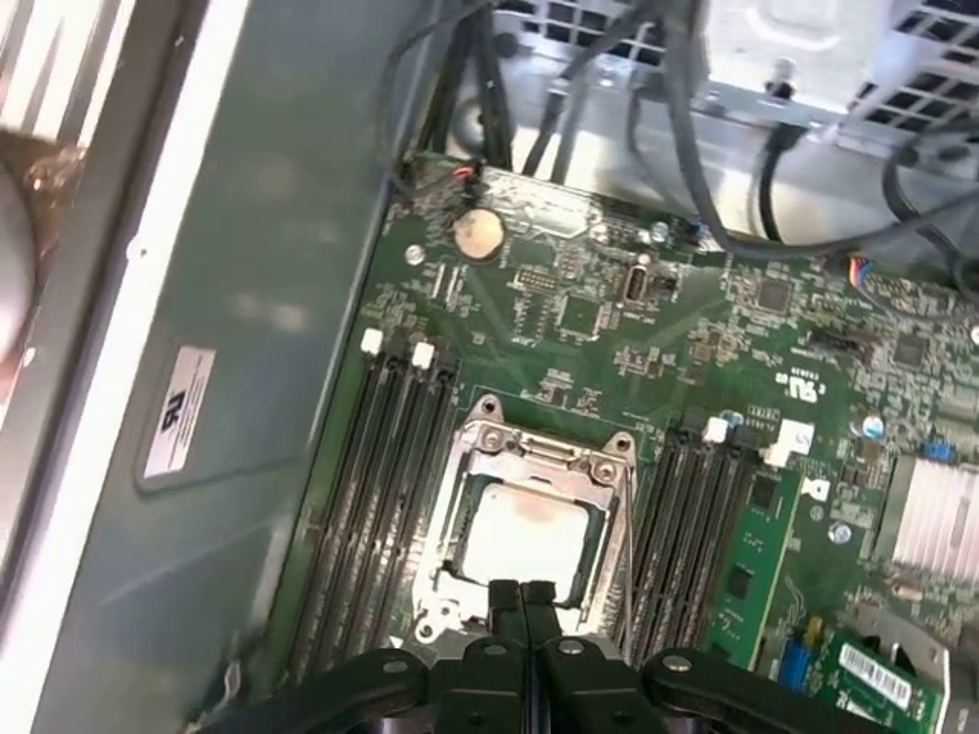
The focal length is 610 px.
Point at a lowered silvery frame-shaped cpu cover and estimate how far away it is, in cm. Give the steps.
Position in the image: (537, 453)
Edges: (430, 517), (630, 525)
Apparent span = √((630 − 430)² + (525 − 517)²) = 200 px
Real span ≈ 8.0 cm
Depth = focal length × real span / apparent span = 610 × 8.0 / 200 = 24.4 cm
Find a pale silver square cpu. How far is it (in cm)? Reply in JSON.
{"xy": [525, 537], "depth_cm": 23.6}
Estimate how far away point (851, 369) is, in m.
0.243
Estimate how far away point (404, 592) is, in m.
0.243
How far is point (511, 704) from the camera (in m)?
0.093
